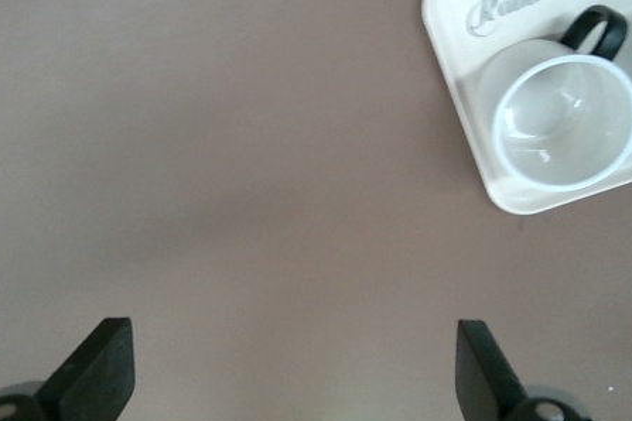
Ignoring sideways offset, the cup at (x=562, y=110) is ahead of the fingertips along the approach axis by 28.7 centimeters.
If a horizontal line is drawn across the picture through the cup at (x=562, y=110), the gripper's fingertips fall below it.
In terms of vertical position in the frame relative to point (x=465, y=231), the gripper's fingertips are further down.
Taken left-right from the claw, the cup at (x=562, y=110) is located 19.9 centimeters right.
